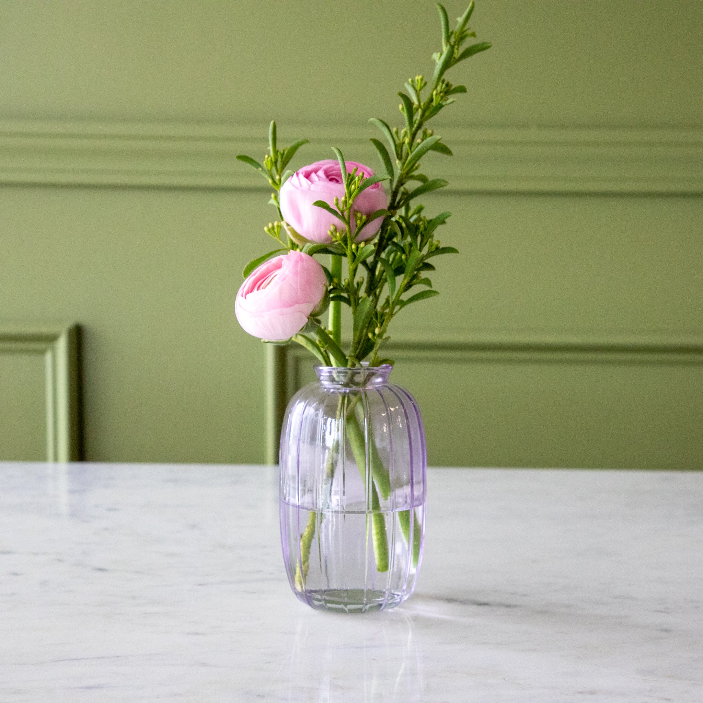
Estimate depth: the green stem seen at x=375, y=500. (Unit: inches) 24.2 inches, roughly.
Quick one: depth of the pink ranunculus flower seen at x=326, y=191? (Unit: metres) Depth: 0.580 metres.
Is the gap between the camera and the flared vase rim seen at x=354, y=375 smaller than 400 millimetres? no
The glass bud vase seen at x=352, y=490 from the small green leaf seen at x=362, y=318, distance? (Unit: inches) It comes to 3.4 inches.
